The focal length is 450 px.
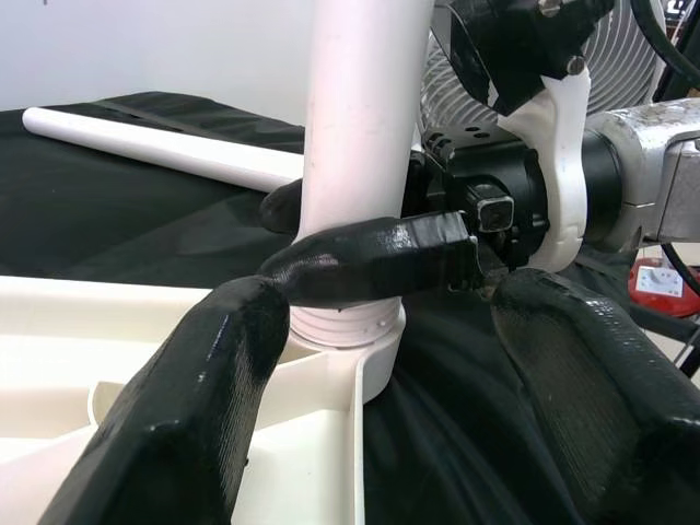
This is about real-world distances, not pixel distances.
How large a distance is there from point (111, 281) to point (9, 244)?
0.233 ft

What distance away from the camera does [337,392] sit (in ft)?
0.560

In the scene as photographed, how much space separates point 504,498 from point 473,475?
1.2 cm

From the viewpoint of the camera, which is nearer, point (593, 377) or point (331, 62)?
point (593, 377)

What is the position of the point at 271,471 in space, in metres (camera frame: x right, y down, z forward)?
(-0.029, 0.073, 0.153)

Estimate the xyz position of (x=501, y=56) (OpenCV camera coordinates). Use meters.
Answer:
(0.043, -0.060, 0.129)

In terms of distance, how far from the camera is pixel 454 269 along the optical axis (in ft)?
0.450

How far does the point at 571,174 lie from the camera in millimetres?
146

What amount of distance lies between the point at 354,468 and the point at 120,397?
0.315ft

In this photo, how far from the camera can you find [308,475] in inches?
5.98

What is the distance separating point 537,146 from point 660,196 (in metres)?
0.052

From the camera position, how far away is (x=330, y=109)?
13.3 centimetres

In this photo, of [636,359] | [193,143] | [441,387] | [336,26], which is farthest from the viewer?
[193,143]

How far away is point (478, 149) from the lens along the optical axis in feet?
0.486

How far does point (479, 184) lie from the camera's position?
0.147 m

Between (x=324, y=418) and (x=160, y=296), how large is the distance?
7.8cm

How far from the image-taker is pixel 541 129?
5.68 inches

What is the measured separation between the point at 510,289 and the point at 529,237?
6.9cm

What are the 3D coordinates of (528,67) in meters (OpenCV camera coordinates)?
(0.051, -0.058, 0.130)

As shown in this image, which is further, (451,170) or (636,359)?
(451,170)

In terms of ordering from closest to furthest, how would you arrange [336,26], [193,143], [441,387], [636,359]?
1. [636,359]
2. [336,26]
3. [441,387]
4. [193,143]

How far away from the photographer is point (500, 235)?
15.1 centimetres
